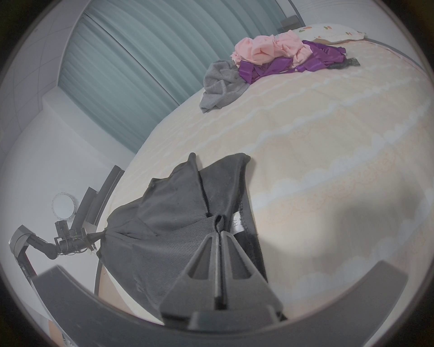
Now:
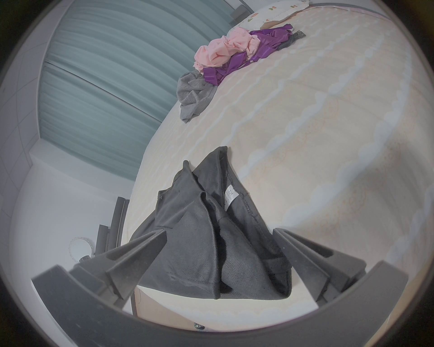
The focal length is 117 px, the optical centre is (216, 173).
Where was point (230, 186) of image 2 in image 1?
[237, 213]
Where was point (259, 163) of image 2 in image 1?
[286, 198]
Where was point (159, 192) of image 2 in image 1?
[153, 179]
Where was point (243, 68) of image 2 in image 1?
[285, 74]
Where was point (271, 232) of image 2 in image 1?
[273, 294]
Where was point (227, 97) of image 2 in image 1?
[260, 98]
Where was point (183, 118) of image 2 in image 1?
[202, 106]
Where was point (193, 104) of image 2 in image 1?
[218, 94]
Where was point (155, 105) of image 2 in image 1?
[179, 86]
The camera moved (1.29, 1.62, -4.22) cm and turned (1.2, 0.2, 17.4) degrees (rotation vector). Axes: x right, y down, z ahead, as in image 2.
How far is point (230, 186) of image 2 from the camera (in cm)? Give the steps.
Match in image 1: (237, 213)
Lens distortion: small
Corrected for the turn = (237, 213) rotated by (-1.2, -0.2, -17.4) degrees = (248, 208)
Parallax in y = 208 - 186 = 22 px
Pixels from centre = 208 - 173 = 35 px
Depth = (focal length × move down - pixels from centre × move ahead) / parallax = (117 × 1.62 - 35 × (-4.22)) / 22 = (189.54 - (-147.7)) / 22 = 337.24 / 22 = 15.3 cm
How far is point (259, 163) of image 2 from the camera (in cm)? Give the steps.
Match in image 1: (286, 198)
Lens distortion: too large to triangulate
Depth ≈ 13.1 cm
